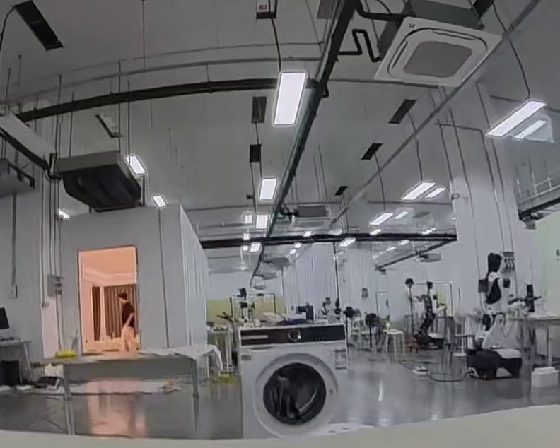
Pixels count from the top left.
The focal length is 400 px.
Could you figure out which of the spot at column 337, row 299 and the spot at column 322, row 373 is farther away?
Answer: spot at column 337, row 299
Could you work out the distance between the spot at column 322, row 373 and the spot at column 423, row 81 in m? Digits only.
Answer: 3.42
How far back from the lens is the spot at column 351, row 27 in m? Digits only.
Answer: 5.65
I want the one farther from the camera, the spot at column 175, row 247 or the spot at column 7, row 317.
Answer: spot at column 175, row 247
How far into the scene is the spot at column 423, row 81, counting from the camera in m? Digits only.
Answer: 4.13
